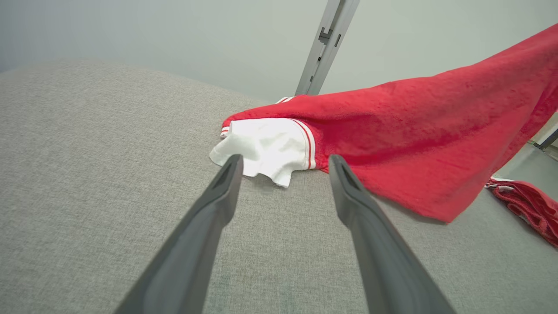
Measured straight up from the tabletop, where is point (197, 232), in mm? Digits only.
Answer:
111
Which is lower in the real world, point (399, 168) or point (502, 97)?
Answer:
point (399, 168)
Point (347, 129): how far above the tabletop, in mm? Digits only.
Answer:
60
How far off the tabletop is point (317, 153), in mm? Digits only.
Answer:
23
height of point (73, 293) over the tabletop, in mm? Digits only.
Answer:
0
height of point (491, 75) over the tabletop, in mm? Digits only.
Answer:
167
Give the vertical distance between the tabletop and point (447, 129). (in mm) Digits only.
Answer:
99
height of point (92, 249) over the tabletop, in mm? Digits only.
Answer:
0
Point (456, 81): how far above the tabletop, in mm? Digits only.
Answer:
148
